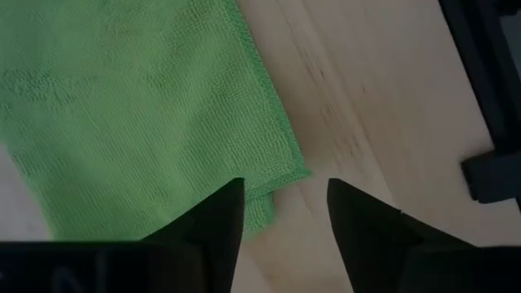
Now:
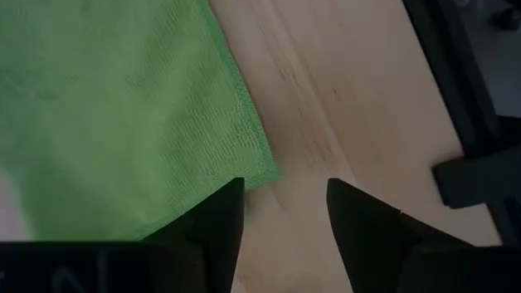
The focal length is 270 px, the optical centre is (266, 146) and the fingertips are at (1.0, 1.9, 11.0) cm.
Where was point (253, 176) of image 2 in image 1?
[282, 175]
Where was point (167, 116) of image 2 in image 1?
[191, 116]
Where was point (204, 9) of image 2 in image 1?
[229, 5]
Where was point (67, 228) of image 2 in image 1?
[90, 230]
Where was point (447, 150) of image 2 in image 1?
[477, 145]
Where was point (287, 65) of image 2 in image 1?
[315, 63]
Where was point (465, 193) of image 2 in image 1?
[494, 188]
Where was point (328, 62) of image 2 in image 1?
[357, 59]
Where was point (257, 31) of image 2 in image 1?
[284, 27]
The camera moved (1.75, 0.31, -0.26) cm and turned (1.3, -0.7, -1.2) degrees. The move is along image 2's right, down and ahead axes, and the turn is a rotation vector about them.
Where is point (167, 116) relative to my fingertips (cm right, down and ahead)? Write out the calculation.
Same point in image 1: (191, 116)
Lens distortion: small
Corrected for the turn = (191, 116) rotated by (-1.3, 0.7, 1.2) degrees = (195, 121)
Shift in x = 195 - 167 = 28 px
Pixels from centre = 195 - 266 = -71 px
Depth = (focal length × move right - pixels from centre × move ahead) / shift = (270 × 1.75 - (-71) × (-0.26)) / 28 = (472.5 - 18.46) / 28 = 454.04 / 28 = 16.2 cm
Right of the camera = (x - centre x) × depth / focal length = (167 - 266) × 16.2 / 270 = -5.9 cm
Down from the camera = (y - centre y) × depth / focal length = (116 - 146) × 16.2 / 270 = -1.8 cm
Offset = (right, down, depth) - fingertips = (-5.9, -1.8, 16.2) - (1.0, 1.9, 11.0) = (-6.9, -3.7, 5.2) cm
Between the fingers? no
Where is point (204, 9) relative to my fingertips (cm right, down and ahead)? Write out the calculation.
Same point in image 1: (229, 5)
Lens distortion: small
Corrected for the turn = (229, 5) rotated by (-1.3, 0.7, 1.2) degrees = (236, 12)
Shift in x = 236 - 204 = 32 px
Pixels from centre = 236 - 266 = -30 px
Depth = (focal length × move right - pixels from centre × move ahead) / shift = (270 × 1.75 - (-30) × (-0.26)) / 32 = (472.5 - 7.8) / 32 = 464.7 / 32 = 14.5 cm
Right of the camera = (x - centre x) × depth / focal length = (204 - 266) × 14.5 / 270 = -3.3 cm
Down from the camera = (y - centre y) × depth / focal length = (9 - 146) × 14.5 / 270 = -7.4 cm
Offset = (right, down, depth) - fingertips = (-3.3, -7.4, 14.5) - (1.0, 1.9, 11.0) = (-4.3, -9.3, 3.5) cm
Between the fingers? no
